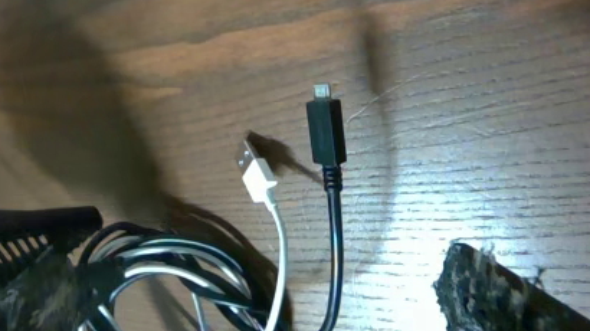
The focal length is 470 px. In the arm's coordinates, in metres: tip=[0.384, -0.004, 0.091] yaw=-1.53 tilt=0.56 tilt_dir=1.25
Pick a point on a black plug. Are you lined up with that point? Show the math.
Black plug: pixel (324, 131)
Spot straight below the gripper: (382, 166)
Gap right in the image ≈ -0.008 m
Gap up in the image ≈ 0.021 m
Image right, in the arm's axes = (cos(yaw), sin(yaw)) = (cos(-1.53), sin(-1.53)) = (0.041, -0.999)
Image up, in the arm's axes = (-sin(yaw), cos(yaw)) = (0.999, 0.041)
Move = gap right × image right + gap up × image up = -0.008 × (0.041, -0.999) + 0.021 × (0.999, 0.041) = (0.021, 0.009) m
Target = tip + move = (0.384, -0.004) + (0.021, 0.009) = (0.405, 0.005) m
Length of the move = √(0.021² + 0.009²) = 0.023 m
Lined up (within 0.02 m)? 0.023 ≥ 0.02, so no
